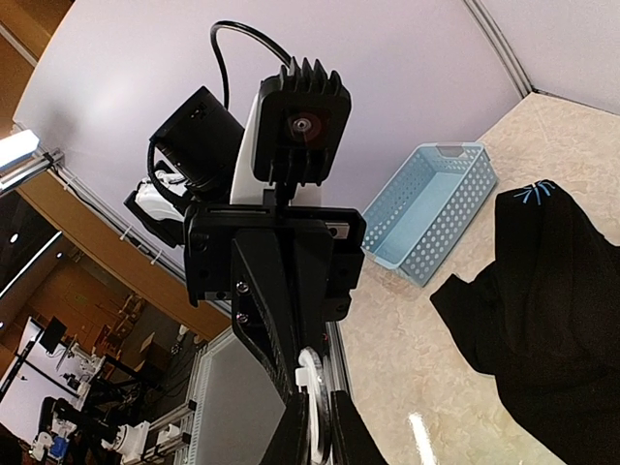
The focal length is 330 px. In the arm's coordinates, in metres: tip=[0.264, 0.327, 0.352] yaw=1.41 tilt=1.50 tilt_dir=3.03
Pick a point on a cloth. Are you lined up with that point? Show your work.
Cloth: at (535, 324)
Going straight down, the gripper lands: below the picture
Error right in the picture ≈ 0.101 m
Error up in the picture ≈ 0.141 m
Picture right, in the arm's axes = (cos(yaw), sin(yaw)) = (cos(1.41), sin(1.41)) = (0.160, 0.987)
Picture up, in the arm's axes = (-sin(yaw), cos(yaw)) = (-0.987, 0.160)
Move = error right · picture right + error up · picture up = 0.101 · (0.160, 0.987) + 0.141 · (-0.987, 0.160) = (-0.123, 0.122) m
Goal = tip + move = (0.264, 0.327) + (-0.123, 0.122) = (0.141, 0.449) m
Distance to move = √((-0.123)² + 0.122²) = 0.173 m
Lined up (within 0.02 m)? 0.173 ≥ 0.02, so no
